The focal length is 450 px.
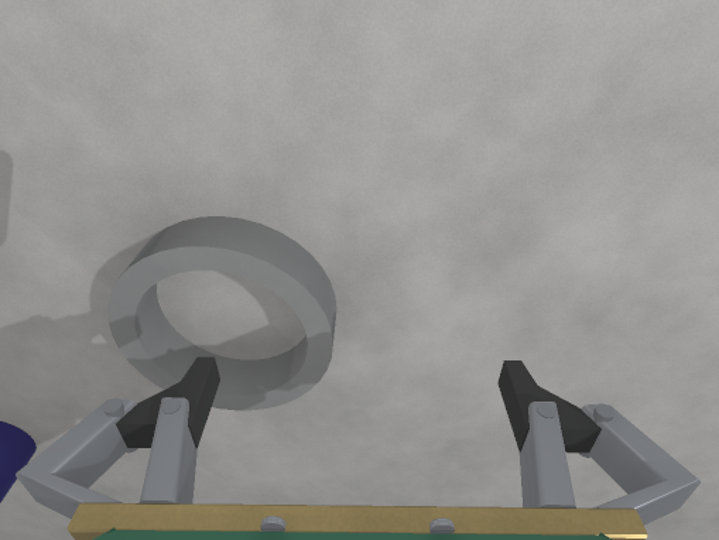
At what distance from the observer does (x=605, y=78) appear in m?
0.155

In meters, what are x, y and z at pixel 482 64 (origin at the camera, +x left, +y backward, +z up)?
(-0.042, -0.154, 0.070)

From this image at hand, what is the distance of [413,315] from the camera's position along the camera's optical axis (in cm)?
22.0

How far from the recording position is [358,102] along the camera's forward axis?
0.162 meters

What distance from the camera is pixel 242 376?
23.2 cm

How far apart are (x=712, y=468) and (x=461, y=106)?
0.293m

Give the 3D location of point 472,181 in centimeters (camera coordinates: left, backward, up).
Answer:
(-4.5, -17.9, 3.5)

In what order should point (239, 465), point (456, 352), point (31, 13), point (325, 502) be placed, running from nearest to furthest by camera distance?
point (31, 13) < point (456, 352) < point (239, 465) < point (325, 502)

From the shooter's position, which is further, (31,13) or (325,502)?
(325,502)

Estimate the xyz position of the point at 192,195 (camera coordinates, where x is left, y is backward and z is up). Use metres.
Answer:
(0.069, -0.186, 0.031)

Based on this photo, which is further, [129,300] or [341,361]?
[341,361]

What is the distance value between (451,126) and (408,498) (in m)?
0.263

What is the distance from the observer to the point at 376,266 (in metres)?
0.204

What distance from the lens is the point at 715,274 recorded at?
20.1 centimetres

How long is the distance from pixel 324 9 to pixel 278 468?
271 millimetres

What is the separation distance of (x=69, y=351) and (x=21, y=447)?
9.5 centimetres

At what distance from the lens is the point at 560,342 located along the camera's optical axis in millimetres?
228

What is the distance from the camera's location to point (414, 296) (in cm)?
21.3

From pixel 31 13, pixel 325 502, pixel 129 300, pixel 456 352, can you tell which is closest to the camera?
pixel 31 13

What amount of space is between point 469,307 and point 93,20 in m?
0.186

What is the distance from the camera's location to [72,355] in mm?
243

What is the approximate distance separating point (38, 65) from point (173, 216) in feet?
0.224

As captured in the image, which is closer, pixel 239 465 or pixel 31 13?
pixel 31 13
